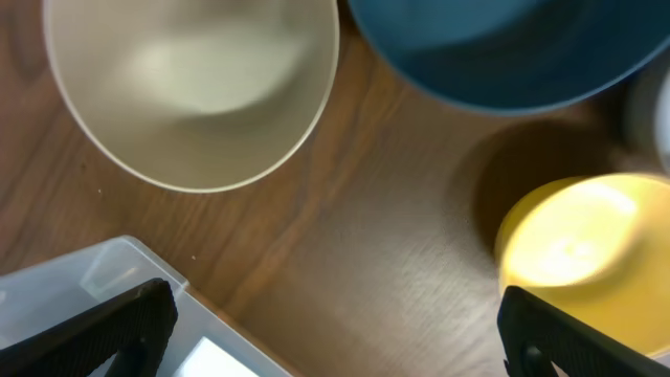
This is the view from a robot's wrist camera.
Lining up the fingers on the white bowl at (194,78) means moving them 10 cm left and 4 cm up.
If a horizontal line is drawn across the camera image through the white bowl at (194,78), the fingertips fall below it.
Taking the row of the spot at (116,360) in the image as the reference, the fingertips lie above it.
